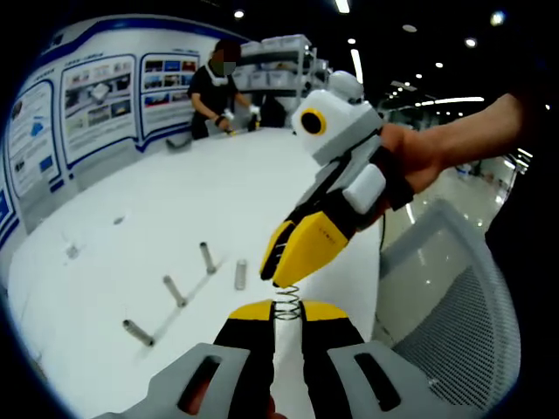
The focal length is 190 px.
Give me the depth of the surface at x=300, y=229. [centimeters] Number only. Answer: 11
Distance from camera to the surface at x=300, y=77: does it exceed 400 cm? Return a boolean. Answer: false
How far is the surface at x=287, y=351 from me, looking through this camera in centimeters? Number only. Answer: 17
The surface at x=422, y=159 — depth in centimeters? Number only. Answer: 15
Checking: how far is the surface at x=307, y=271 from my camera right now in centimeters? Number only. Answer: 10
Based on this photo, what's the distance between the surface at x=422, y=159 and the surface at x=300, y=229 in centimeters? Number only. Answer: 16
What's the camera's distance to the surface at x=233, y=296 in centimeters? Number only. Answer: 24
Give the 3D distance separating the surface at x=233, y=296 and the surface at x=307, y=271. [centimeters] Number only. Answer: 18
